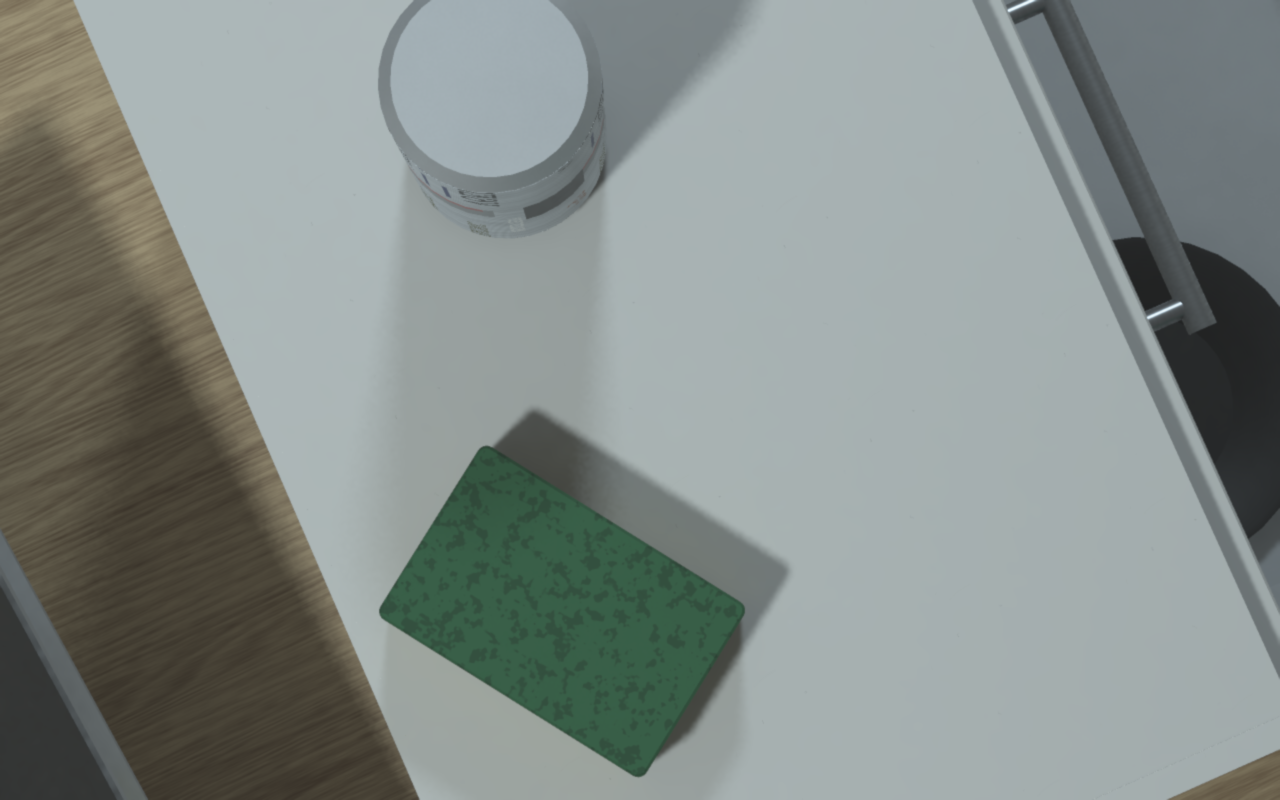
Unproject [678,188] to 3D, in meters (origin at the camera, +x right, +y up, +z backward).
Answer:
(0.013, 0.070, -1.010)

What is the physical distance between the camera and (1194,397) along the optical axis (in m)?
1.312

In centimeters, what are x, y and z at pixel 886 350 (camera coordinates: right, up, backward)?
(8.2, 1.6, -100.6)

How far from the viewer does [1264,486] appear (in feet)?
4.265

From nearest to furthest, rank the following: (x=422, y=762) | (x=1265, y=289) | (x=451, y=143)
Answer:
(x=451, y=143)
(x=422, y=762)
(x=1265, y=289)

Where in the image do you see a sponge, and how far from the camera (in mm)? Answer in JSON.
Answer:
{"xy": [562, 611], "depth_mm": 963}

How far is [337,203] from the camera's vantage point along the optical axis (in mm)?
1009

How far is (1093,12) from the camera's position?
132.7 centimetres

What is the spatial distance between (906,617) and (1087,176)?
0.380 m

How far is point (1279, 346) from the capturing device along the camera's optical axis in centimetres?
130.3

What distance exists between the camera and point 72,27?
52.76 inches

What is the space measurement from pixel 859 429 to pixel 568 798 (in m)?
0.155

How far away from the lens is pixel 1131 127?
132.4cm

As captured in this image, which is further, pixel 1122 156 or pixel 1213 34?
pixel 1213 34

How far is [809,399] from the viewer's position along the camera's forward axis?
1005 millimetres

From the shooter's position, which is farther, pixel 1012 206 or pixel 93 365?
pixel 93 365

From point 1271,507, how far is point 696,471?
387 mm

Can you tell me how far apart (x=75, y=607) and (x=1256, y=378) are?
1.711 ft
